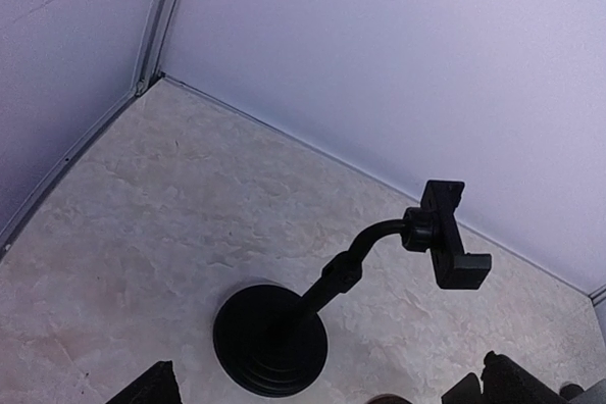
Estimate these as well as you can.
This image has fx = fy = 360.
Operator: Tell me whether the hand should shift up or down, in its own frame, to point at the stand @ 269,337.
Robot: down
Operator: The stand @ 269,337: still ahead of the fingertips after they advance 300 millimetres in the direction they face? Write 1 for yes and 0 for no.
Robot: 0
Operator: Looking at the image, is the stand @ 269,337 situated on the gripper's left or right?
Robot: left
